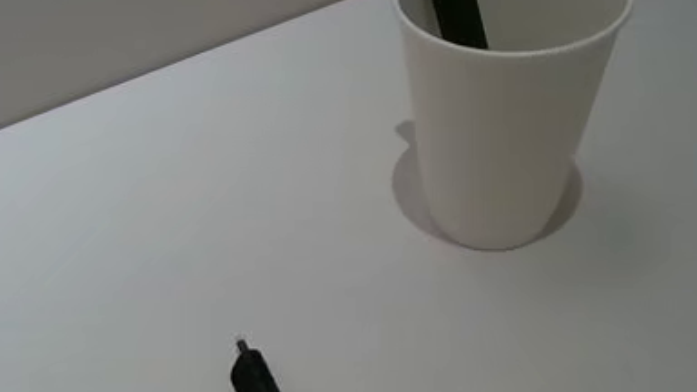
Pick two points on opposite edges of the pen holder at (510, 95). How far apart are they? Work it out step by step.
Real span ≈ 7.8 cm
Opposite edges: (403, 51), (587, 119)
Span in pixels = √((587 − 403)² + (119 − 51)²) = 196 px
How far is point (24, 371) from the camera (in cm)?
29.8
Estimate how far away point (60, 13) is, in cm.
40.0
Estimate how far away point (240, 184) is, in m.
0.369
